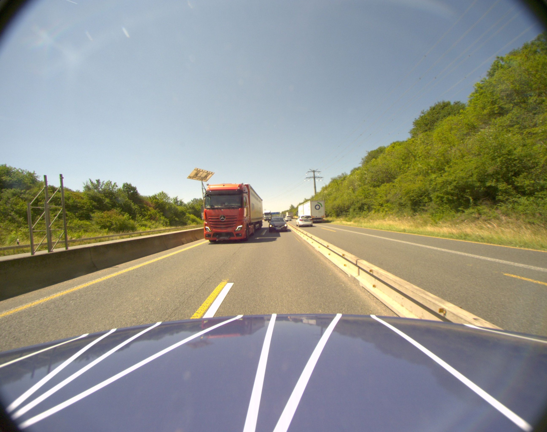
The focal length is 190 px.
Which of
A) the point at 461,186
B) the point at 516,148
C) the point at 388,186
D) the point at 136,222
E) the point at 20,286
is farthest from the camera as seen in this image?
the point at 136,222

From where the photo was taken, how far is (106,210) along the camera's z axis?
35549 millimetres

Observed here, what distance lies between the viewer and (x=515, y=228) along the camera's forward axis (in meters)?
9.73

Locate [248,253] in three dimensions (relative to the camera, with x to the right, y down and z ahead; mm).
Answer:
(-1179, 1618, 8772)

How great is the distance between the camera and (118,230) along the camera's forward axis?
33.8m

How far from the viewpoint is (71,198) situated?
30931 millimetres

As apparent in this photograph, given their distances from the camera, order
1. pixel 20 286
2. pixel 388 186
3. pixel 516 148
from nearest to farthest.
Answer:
1. pixel 20 286
2. pixel 516 148
3. pixel 388 186

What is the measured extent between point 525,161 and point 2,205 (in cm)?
4949

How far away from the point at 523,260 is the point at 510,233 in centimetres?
530

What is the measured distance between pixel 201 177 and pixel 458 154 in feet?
76.5

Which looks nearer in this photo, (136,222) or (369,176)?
(369,176)

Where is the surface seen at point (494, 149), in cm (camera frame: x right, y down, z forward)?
(1249, -390, 1093)

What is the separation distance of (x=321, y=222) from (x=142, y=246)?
2984cm

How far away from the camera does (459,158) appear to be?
16.0 metres

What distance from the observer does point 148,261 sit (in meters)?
7.95

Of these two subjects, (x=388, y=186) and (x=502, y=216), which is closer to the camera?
(x=502, y=216)

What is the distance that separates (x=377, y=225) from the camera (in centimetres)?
1883

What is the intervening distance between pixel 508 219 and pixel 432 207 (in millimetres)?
5041

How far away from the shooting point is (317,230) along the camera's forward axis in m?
19.1

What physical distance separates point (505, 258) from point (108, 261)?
1333 centimetres

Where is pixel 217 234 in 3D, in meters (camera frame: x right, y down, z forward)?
(-3.39, 0.95, 11.33)

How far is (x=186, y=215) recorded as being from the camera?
205 ft

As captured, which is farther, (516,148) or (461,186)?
(461,186)
